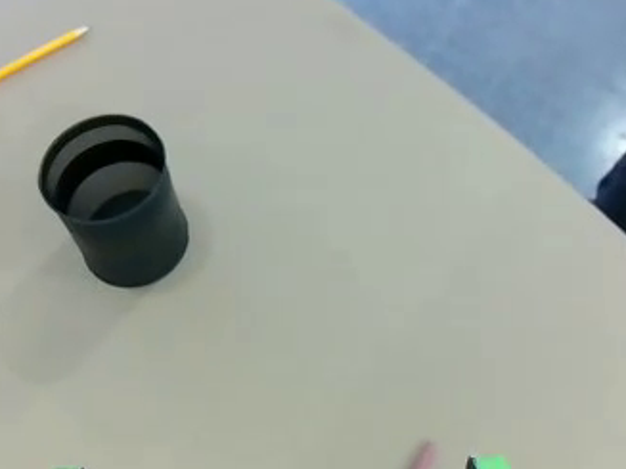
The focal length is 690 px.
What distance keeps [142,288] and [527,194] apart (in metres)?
0.302

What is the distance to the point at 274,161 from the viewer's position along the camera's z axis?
0.540 m

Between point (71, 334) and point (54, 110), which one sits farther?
point (54, 110)

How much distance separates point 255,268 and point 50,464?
199mm

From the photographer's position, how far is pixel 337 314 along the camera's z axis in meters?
0.481

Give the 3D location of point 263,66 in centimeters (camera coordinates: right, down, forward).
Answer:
(-4.2, -14.6, 58.8)

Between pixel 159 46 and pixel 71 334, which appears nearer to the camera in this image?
pixel 71 334

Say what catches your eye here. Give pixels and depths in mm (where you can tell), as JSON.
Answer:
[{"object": "table", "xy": [422, 288], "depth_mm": 491}, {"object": "pencil", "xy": [0, 75], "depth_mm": 581}, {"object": "holder", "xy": [115, 201]}]

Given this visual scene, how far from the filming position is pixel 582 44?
6.168ft

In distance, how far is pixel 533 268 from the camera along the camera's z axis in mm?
499

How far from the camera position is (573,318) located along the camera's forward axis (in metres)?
0.480

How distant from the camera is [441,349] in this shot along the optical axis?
1.540 feet

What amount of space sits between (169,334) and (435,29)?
1.624 m

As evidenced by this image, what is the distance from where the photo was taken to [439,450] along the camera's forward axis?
1.432ft

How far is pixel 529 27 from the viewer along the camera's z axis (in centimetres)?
190.7

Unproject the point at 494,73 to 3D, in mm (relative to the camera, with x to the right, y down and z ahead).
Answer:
(496, -439, 1819)

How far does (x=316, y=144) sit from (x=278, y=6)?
0.162 m
